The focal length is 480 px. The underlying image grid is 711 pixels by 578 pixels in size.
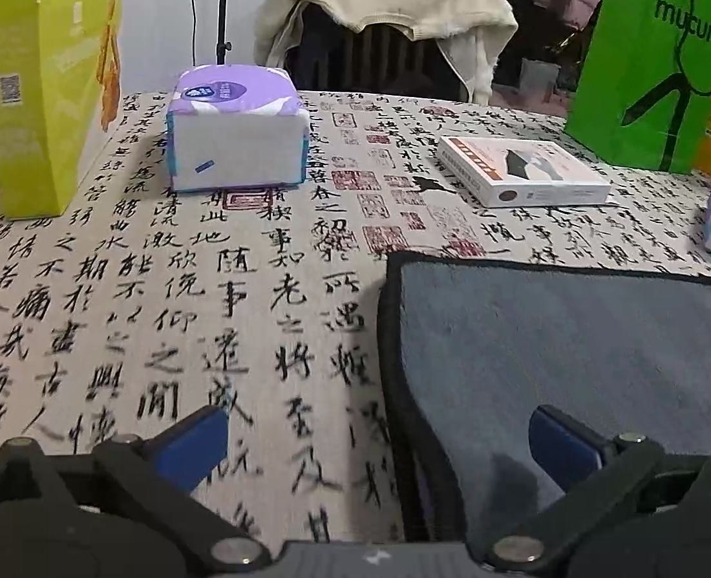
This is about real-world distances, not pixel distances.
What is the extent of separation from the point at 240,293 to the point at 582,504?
0.680 feet

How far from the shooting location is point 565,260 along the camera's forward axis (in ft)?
1.01

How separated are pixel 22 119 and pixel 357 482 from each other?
289mm

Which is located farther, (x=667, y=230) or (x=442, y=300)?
(x=667, y=230)

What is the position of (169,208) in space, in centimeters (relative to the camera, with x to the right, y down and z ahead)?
(-12.8, -5.5, 31.0)

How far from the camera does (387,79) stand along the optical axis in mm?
1233

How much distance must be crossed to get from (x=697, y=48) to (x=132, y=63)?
4.050 feet

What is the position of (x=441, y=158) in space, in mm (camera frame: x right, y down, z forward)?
(76, -117, 417)

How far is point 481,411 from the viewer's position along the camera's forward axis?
0.602 ft

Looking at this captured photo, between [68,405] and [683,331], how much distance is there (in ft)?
1.08

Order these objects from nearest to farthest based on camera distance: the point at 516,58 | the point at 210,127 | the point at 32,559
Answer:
the point at 32,559, the point at 210,127, the point at 516,58

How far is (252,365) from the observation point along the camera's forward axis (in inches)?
8.30

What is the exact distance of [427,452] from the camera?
146 mm

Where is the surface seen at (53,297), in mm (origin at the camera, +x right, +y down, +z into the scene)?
(-167, 5, 230)

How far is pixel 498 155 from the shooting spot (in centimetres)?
38.9

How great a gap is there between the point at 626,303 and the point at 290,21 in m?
1.08

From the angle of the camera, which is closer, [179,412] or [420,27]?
[179,412]

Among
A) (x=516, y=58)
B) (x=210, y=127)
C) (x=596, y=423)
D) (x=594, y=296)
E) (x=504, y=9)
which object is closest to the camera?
(x=596, y=423)

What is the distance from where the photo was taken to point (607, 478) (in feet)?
0.24

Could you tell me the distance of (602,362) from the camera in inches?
8.50

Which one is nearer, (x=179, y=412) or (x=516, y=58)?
(x=179, y=412)

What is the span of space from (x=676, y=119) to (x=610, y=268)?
347 millimetres

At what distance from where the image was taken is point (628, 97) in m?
0.45
